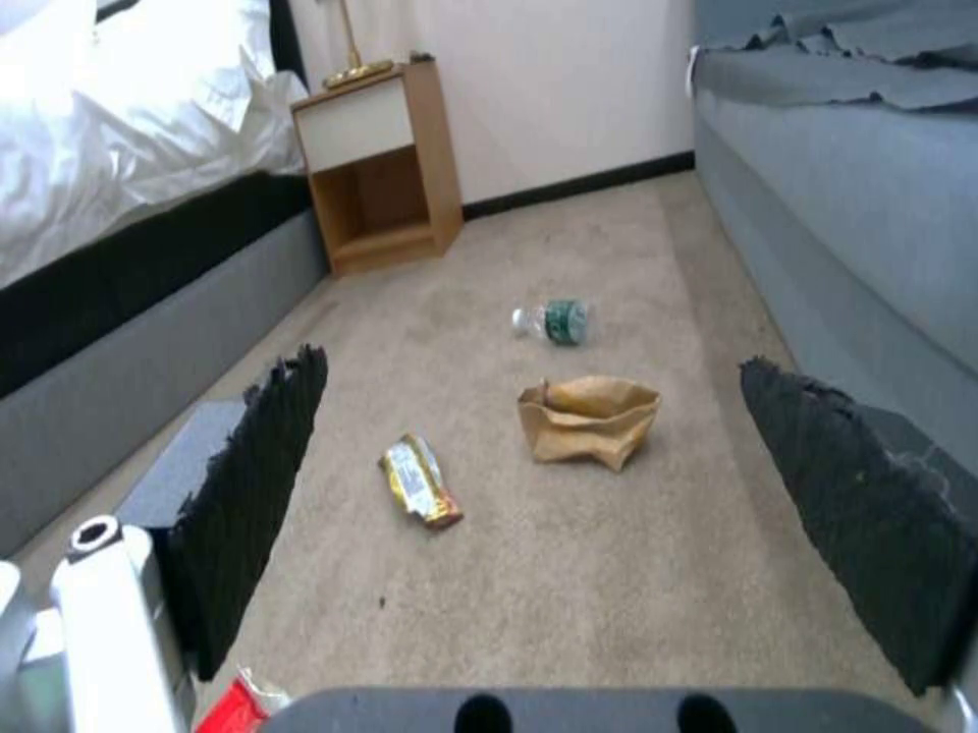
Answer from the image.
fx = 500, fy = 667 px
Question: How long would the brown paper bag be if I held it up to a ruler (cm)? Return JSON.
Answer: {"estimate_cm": 17.0}

